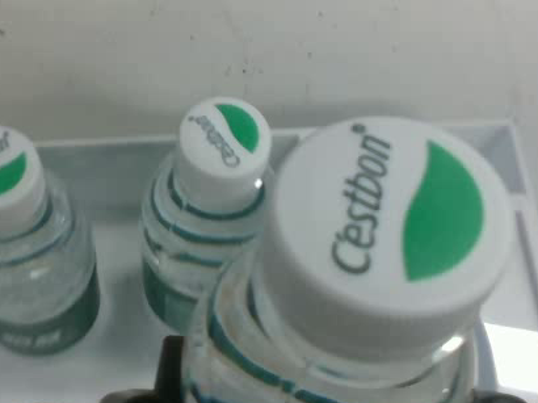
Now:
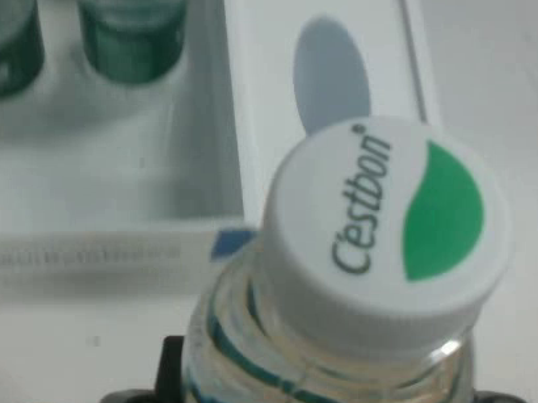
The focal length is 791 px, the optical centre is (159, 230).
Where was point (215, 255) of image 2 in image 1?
out of view
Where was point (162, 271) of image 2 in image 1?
out of view
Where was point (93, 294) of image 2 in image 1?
out of view
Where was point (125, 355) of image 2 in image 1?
out of view
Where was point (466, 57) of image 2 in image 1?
out of view
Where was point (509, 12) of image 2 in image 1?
out of view
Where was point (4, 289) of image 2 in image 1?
out of view
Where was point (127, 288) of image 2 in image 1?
out of view
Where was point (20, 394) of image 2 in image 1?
out of view
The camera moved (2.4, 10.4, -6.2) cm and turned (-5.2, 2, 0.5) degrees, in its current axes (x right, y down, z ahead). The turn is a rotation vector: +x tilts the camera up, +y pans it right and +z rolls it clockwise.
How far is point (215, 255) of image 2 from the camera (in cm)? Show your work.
In image 1: out of view, so can't triangulate
Depth by eye ≈ 45.0 cm
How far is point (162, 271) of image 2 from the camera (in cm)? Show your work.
In image 1: out of view, so can't triangulate
Depth by eye ≈ 47.2 cm
